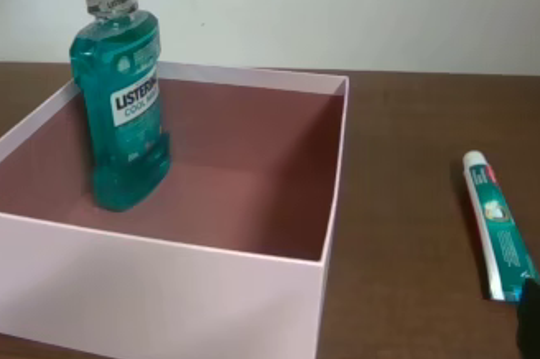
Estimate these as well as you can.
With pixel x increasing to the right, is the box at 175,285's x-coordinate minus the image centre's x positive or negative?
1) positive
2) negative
2
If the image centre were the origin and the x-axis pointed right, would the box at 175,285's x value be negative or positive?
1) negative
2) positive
1
